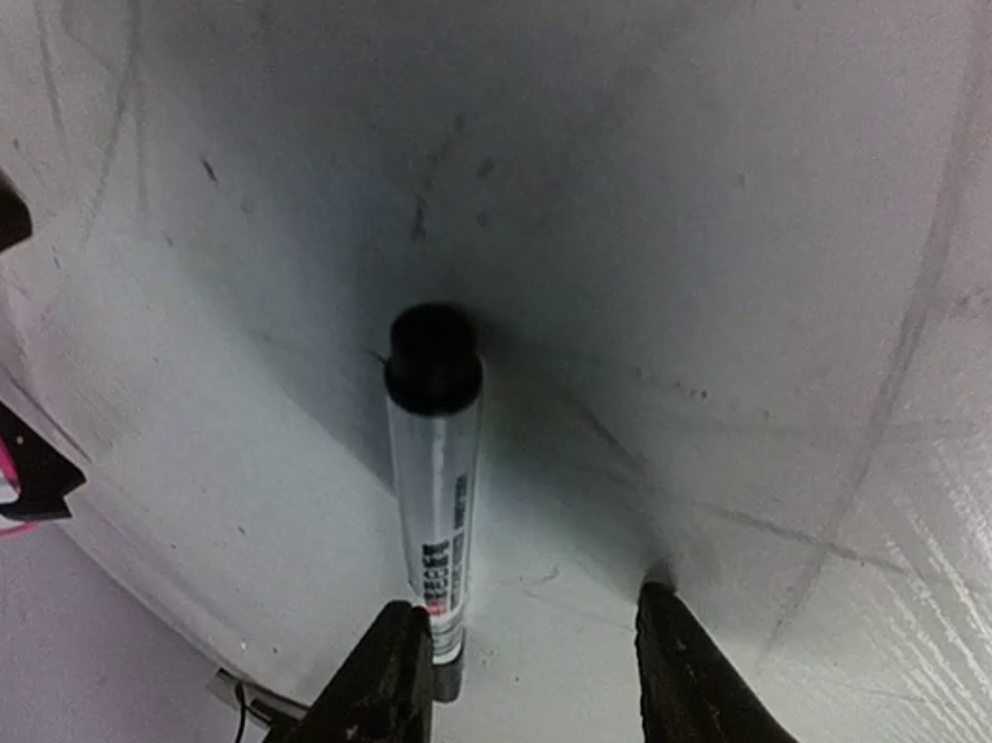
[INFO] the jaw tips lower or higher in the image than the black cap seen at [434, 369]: lower
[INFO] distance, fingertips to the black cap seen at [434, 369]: 2 inches
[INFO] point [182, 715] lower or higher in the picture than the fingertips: lower
